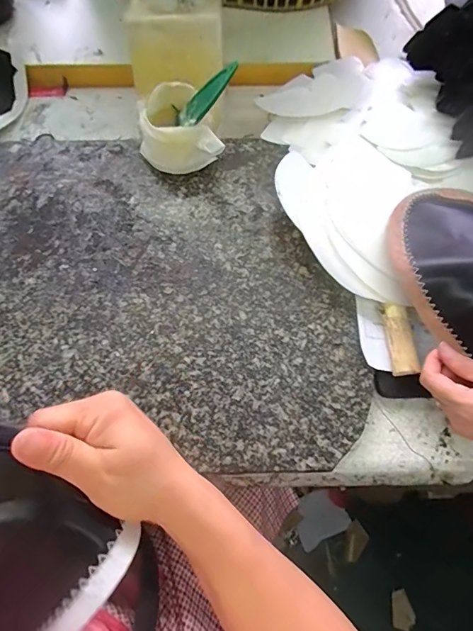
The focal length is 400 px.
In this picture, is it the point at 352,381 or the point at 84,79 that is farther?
the point at 84,79

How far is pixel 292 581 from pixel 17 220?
441 millimetres

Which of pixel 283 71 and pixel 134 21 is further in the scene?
pixel 283 71

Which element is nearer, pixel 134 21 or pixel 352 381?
pixel 352 381

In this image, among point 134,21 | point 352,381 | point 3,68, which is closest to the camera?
point 352,381

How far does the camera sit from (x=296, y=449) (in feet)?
1.157

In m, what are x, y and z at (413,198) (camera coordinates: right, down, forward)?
(0.188, -0.123, 0.428)

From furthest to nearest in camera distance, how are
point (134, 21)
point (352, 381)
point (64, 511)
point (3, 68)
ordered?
point (3, 68), point (134, 21), point (352, 381), point (64, 511)

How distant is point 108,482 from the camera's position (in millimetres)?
211

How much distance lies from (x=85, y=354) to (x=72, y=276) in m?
0.090

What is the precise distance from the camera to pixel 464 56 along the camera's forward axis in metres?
0.473

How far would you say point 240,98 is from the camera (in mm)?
538

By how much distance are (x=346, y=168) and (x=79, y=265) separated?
30.7cm

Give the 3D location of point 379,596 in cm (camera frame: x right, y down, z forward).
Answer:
(35.0, 68.5, 98.5)

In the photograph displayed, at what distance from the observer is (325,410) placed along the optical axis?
36.8cm

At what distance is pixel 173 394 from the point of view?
0.373 metres

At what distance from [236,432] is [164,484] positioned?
144 mm

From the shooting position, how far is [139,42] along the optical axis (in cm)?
43.7

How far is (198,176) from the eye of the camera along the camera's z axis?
47.6 centimetres

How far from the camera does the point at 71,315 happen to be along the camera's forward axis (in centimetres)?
40.7

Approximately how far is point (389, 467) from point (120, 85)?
60.1 cm

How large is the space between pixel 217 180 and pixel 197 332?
19.2 cm

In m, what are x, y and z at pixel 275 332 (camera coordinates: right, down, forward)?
(0.039, 0.016, 0.397)
